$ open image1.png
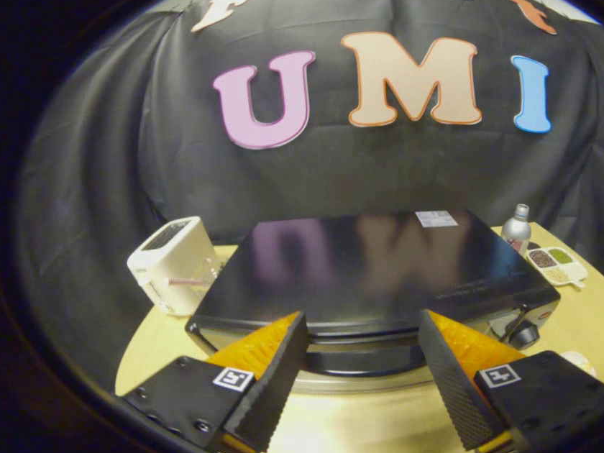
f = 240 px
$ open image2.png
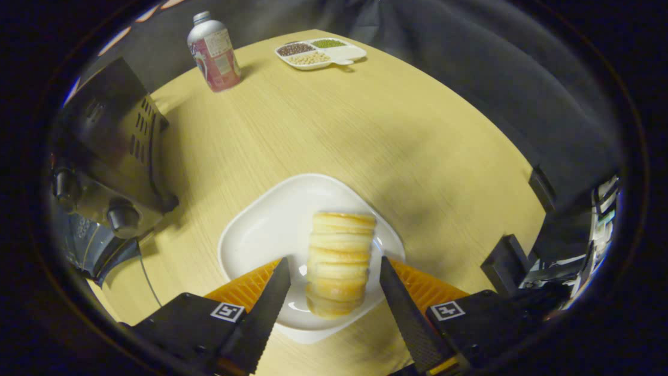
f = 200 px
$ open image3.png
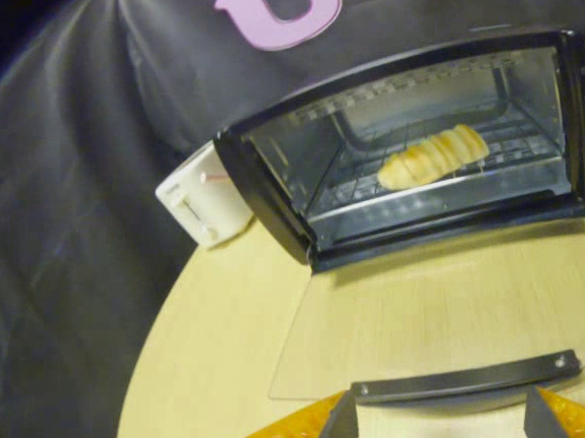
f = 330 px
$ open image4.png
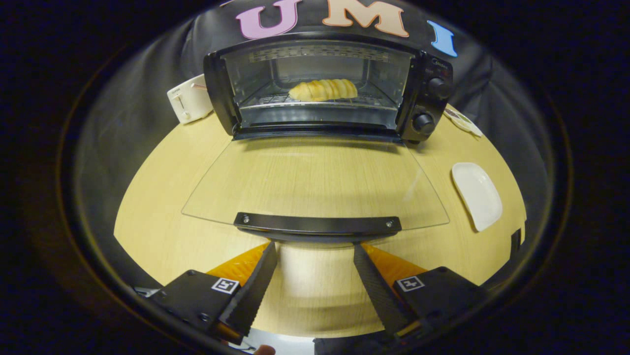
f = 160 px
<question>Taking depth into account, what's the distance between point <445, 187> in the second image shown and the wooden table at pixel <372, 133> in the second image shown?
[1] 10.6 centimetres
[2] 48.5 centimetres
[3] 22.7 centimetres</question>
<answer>[1] 10.6 centimetres</answer>
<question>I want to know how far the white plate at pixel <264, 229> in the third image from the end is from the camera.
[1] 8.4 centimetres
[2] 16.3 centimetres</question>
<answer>[2] 16.3 centimetres</answer>
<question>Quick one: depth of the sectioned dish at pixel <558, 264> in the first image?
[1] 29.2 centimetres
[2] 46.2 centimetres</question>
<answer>[1] 29.2 centimetres</answer>
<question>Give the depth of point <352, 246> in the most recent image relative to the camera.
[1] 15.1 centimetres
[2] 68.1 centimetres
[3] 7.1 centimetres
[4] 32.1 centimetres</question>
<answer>[1] 15.1 centimetres</answer>
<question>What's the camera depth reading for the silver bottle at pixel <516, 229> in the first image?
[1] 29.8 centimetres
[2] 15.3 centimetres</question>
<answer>[1] 29.8 centimetres</answer>
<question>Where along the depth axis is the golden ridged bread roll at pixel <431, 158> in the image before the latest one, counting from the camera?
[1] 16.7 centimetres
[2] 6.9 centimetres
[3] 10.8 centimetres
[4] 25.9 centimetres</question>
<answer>[4] 25.9 centimetres</answer>
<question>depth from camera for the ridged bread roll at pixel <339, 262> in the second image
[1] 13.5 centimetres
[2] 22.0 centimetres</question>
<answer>[1] 13.5 centimetres</answer>
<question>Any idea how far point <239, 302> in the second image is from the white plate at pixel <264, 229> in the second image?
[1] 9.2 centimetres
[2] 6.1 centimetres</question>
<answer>[1] 9.2 centimetres</answer>
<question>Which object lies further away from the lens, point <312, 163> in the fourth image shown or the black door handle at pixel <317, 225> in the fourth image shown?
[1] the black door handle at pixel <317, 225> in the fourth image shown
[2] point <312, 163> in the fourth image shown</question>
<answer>[2] point <312, 163> in the fourth image shown</answer>
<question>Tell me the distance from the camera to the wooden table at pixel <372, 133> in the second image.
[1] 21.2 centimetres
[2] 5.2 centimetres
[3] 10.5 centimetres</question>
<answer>[1] 21.2 centimetres</answer>
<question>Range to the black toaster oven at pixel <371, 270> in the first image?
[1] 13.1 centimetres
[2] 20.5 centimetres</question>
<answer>[2] 20.5 centimetres</answer>
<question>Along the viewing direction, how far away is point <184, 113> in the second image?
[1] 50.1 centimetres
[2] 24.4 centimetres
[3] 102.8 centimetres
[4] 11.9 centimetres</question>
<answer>[2] 24.4 centimetres</answer>
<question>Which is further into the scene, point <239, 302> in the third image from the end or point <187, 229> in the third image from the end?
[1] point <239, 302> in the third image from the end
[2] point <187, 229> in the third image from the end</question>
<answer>[2] point <187, 229> in the third image from the end</answer>
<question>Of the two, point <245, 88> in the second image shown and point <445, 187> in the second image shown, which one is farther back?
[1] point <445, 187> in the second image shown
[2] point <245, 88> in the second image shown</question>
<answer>[2] point <245, 88> in the second image shown</answer>
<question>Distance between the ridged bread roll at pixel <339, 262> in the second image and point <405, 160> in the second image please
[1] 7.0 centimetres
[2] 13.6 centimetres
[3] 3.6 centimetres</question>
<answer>[2] 13.6 centimetres</answer>
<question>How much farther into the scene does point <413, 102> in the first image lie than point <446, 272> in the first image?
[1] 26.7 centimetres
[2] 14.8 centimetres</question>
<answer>[1] 26.7 centimetres</answer>
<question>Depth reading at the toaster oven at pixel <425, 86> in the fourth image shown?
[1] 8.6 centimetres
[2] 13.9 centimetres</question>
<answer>[2] 13.9 centimetres</answer>
